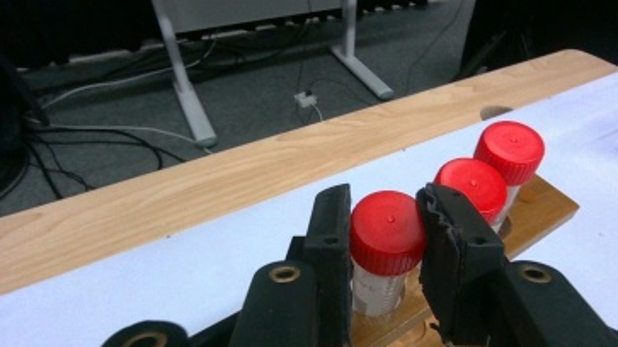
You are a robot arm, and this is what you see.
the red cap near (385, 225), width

1.6 cm

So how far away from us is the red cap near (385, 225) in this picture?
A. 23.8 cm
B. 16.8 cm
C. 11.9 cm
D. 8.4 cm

D

